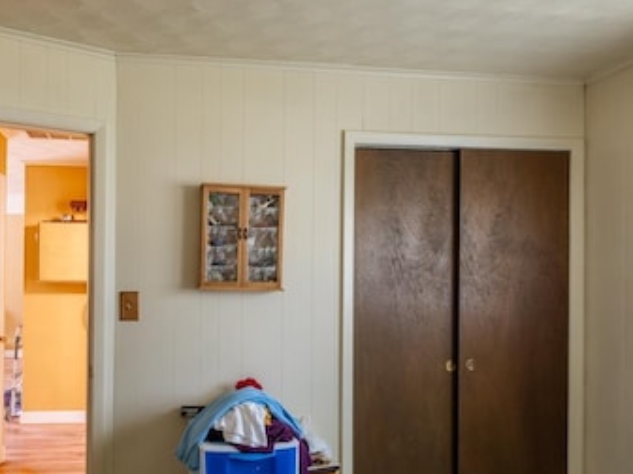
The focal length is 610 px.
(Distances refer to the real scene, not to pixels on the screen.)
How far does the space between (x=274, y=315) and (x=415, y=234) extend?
0.81 metres

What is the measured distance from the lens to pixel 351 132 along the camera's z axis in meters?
3.01

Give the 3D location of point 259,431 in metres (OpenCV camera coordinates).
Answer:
(-0.22, 0.75, 2.28)

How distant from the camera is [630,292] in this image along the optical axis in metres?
2.88

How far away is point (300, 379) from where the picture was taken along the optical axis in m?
2.86

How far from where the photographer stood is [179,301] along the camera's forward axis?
2756 millimetres

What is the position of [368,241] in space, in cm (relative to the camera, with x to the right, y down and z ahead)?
(25, 3, 301)

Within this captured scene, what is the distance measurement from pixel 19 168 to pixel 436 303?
432 centimetres

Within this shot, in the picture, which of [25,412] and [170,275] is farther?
[25,412]

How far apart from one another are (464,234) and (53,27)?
81.0 inches

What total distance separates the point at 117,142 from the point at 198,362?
106cm

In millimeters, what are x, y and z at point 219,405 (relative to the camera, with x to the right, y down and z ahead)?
(-392, 680, 2393)

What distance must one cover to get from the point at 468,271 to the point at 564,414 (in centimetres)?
89

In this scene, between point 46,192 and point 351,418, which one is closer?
point 351,418

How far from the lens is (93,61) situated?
2721 millimetres

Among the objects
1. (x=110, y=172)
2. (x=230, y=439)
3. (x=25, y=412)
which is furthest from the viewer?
(x=25, y=412)

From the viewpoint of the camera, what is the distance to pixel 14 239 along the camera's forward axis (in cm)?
715

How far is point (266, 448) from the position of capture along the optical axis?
2.27 meters

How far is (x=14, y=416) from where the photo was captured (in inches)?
215

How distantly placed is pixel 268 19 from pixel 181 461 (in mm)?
1828

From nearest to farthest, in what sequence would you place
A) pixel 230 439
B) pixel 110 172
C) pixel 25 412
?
pixel 230 439 < pixel 110 172 < pixel 25 412

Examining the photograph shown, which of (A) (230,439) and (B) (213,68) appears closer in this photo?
(A) (230,439)

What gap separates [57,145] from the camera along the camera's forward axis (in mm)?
4666
